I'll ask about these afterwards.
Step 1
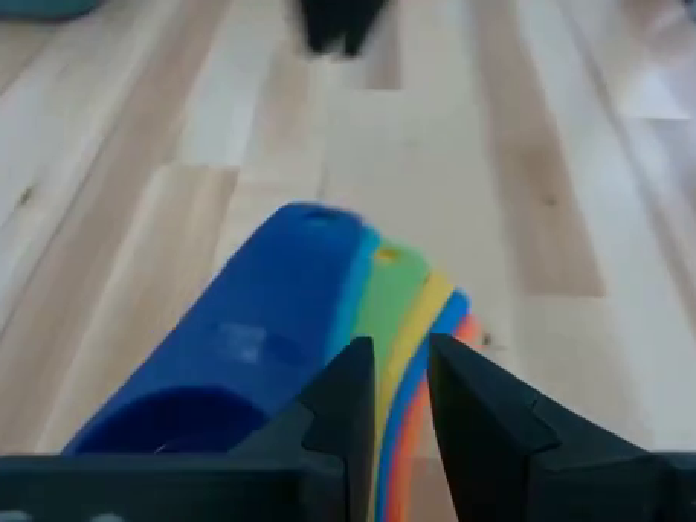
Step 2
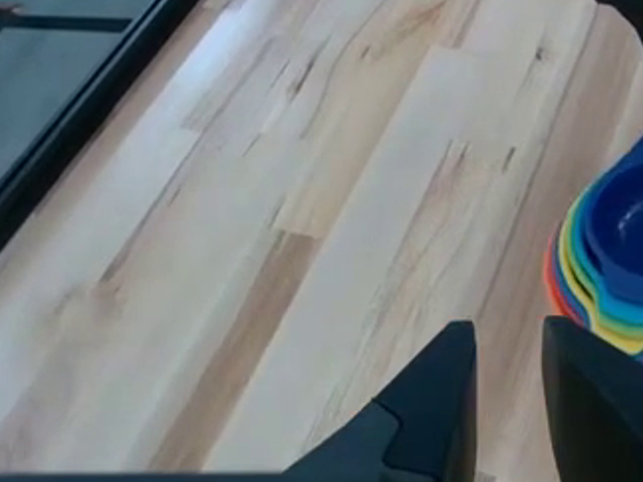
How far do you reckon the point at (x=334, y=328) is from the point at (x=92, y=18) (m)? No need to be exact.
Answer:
2.66m
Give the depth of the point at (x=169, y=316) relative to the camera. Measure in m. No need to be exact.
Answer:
0.37m
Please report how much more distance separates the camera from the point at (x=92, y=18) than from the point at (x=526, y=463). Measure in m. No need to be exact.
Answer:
2.42m
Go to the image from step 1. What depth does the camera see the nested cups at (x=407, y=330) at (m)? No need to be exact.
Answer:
0.14m
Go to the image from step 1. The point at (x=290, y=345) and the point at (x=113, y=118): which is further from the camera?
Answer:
The point at (x=113, y=118)
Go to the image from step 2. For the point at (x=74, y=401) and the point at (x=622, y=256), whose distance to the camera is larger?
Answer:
The point at (x=74, y=401)
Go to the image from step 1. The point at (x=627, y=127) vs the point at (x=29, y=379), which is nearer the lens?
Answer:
The point at (x=29, y=379)
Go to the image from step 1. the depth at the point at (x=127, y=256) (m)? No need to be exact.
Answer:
0.24m
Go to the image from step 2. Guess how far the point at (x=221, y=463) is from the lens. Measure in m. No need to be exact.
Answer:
0.30m
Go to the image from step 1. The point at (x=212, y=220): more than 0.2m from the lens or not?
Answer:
Yes
